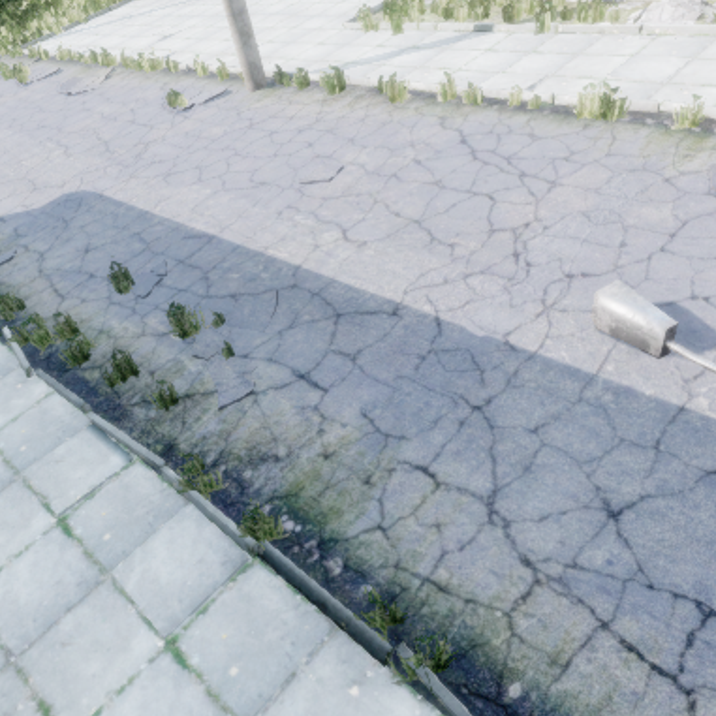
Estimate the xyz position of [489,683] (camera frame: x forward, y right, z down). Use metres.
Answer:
(4.03, 0.90, 2.26)

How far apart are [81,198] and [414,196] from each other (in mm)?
6807

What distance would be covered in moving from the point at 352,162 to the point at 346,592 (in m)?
7.91

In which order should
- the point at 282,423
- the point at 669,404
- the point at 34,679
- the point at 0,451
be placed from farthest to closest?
the point at 0,451
the point at 282,423
the point at 669,404
the point at 34,679

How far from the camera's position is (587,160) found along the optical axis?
9.19 m

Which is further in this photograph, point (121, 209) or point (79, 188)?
point (79, 188)

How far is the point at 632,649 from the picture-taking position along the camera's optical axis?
4.07 m

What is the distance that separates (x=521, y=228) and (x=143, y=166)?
8105 millimetres

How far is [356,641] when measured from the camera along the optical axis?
14.2 feet

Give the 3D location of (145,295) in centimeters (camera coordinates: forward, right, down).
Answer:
(865, -310, -87)

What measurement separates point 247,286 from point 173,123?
25.1 ft

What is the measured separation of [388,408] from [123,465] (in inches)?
113

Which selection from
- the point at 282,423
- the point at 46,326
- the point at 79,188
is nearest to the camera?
the point at 282,423

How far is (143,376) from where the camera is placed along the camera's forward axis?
23.9 ft

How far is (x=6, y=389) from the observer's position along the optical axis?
7598 mm

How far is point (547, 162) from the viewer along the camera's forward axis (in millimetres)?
9371

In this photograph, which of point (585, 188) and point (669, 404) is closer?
point (669, 404)

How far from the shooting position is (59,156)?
13981mm

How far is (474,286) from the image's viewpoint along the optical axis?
7447 mm

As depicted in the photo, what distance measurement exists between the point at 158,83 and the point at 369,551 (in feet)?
51.7

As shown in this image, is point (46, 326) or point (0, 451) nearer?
point (0, 451)

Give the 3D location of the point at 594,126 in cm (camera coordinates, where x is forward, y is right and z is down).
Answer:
(992, 358, -348)

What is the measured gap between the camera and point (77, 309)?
346 inches
